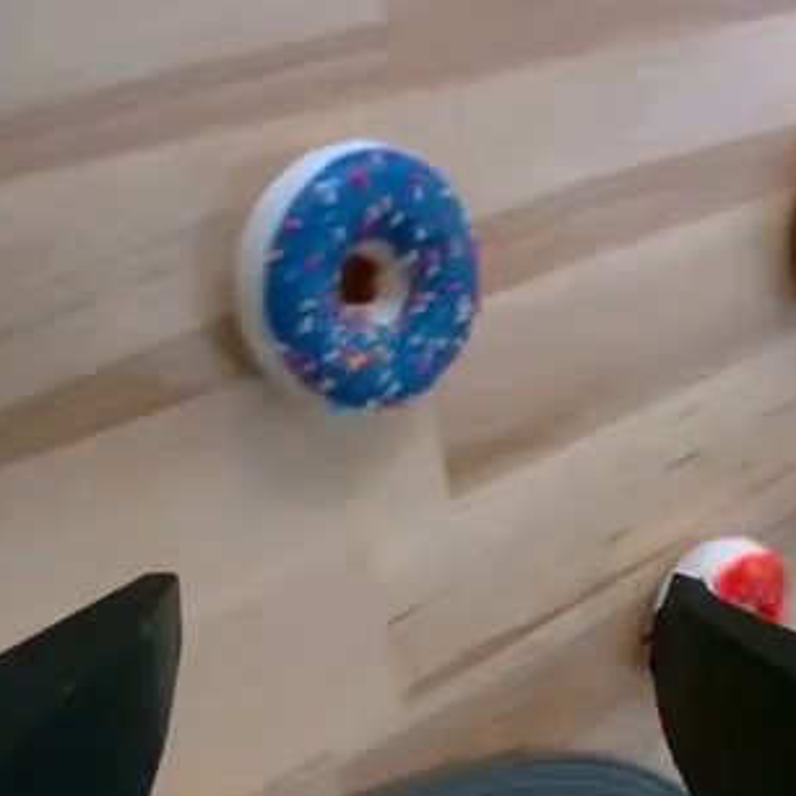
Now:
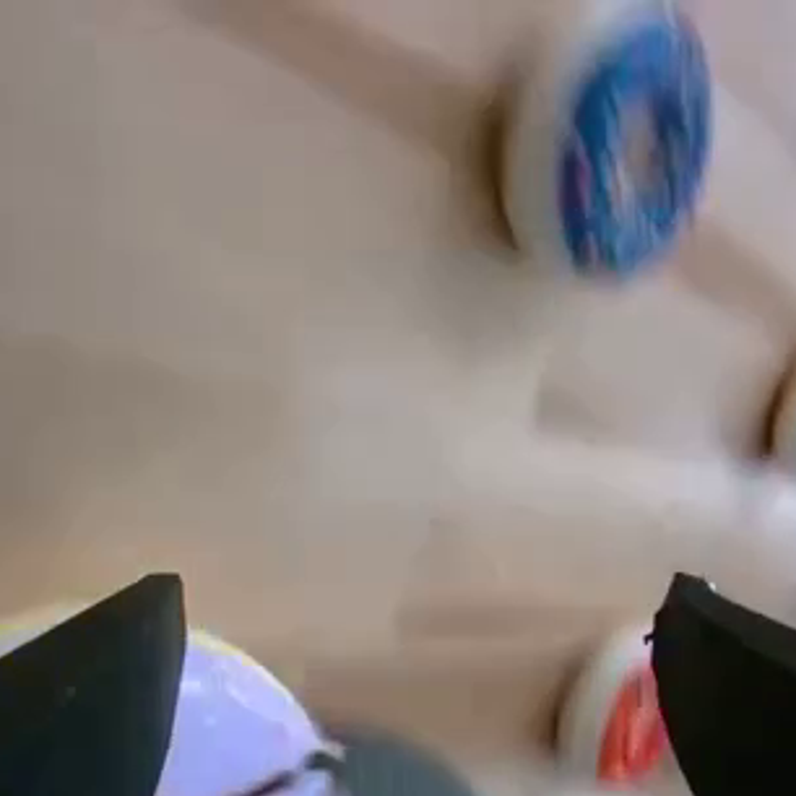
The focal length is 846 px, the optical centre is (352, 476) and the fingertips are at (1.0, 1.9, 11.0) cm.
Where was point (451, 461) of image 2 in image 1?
[377, 573]
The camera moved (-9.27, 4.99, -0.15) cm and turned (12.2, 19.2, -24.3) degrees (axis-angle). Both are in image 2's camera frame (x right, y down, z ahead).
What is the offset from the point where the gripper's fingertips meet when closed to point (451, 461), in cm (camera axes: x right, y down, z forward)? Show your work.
In image 1: (377, 573)
Lens distortion: small
Corrected for the turn = (377, 573) rotated by (-12.2, -19.2, 24.3) degrees = (-2, 708)
Shift in x = -2 - 451 = -453 px
Pixels from centre = -2 - 352 = -354 px
Depth = (focal length * move right - pixels from centre * move ahead) / shift = (846 * (-9.27) - (-354) * (-0.15)) / (-453) = (-7842.42 - 53.1) / (-453) = -7895.52 / (-453) = 17.4 cm
Right of the camera = (x - centre x) * depth / focal length = (451 - 352) * 17.4 / 846 = 2.0 cm
Down from the camera = (y - centre y) * depth / focal length = (461 - 476) * 17.4 / 846 = -0.3 cm
From the fingertips = (right, down, depth) - fingertips = (2.0, -0.3, 17.4) - (1.0, 1.9, 11.0) = (1.0, -2.2, 6.4) cm
Between the fingers? no
